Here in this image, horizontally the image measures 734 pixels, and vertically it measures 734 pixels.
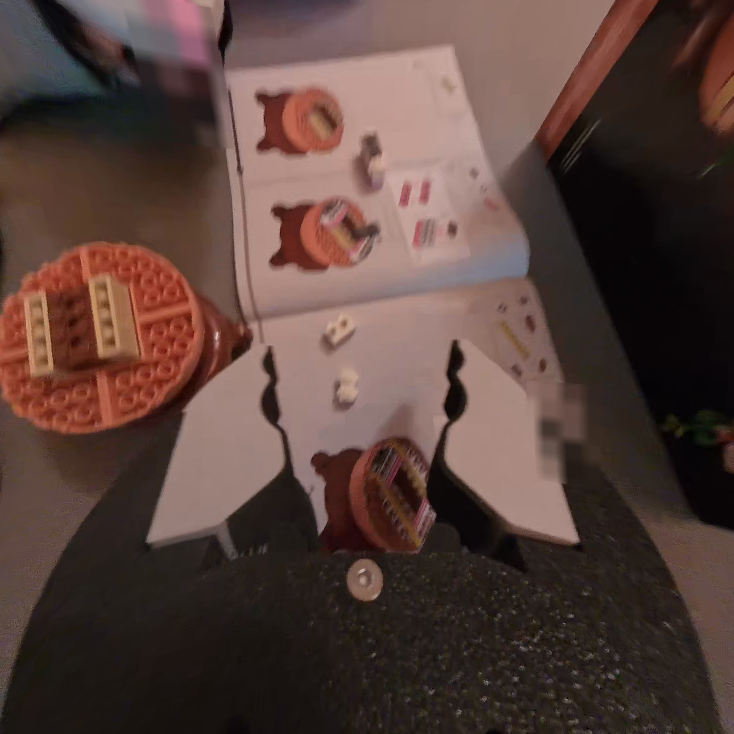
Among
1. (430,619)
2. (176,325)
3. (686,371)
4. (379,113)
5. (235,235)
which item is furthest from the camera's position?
(379,113)

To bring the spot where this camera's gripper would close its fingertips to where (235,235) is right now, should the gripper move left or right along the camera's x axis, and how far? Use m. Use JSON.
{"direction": "left", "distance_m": 0.081}

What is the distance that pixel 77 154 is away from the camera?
20.7 cm

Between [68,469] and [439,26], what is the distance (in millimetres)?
394

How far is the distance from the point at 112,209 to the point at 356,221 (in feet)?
0.52

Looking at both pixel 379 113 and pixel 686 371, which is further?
pixel 379 113

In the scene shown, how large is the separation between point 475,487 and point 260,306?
0.16m

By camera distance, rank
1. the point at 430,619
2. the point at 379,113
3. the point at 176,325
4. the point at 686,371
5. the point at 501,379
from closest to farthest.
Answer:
the point at 430,619 < the point at 501,379 < the point at 176,325 < the point at 686,371 < the point at 379,113

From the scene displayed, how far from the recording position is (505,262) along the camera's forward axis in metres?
0.19

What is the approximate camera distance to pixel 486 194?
0.673ft

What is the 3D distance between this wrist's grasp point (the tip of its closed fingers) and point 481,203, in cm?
13.6

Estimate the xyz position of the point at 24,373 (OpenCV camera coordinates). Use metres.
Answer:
(-0.135, 0.002, 0.121)

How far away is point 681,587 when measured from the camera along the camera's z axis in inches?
6.26

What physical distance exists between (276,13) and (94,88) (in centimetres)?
14.6

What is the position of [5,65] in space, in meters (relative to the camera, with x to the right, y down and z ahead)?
(-0.213, -0.178, 0.182)

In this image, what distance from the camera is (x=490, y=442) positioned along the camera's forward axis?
0.258ft

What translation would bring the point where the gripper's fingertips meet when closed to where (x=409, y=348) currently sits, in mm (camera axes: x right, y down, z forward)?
(27, -1, 40)

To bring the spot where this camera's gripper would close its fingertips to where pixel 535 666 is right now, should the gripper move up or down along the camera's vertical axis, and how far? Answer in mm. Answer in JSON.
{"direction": "down", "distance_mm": 50}

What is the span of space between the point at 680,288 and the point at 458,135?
0.17 m

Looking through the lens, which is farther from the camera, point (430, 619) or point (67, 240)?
point (67, 240)

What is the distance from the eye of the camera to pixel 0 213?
7.72 inches

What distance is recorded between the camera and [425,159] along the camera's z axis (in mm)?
213

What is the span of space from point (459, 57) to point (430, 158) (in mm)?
96

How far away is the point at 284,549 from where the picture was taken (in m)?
0.06

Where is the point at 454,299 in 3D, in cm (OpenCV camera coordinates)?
(5.4, -4.2, 19.1)

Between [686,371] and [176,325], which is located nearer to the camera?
[176,325]

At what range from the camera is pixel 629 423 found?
0.18 metres
